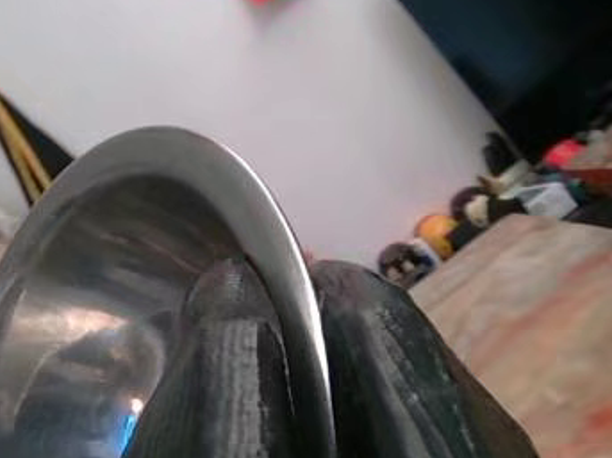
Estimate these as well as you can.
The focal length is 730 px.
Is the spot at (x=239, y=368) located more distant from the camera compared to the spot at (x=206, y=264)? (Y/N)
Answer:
N.
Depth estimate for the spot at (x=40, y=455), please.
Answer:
6.4 in.
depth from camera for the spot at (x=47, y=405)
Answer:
6.5 in.
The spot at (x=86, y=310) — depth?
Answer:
6.6 in.
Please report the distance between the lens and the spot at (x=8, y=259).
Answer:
6.8 in.
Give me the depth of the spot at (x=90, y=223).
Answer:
6.2 in.
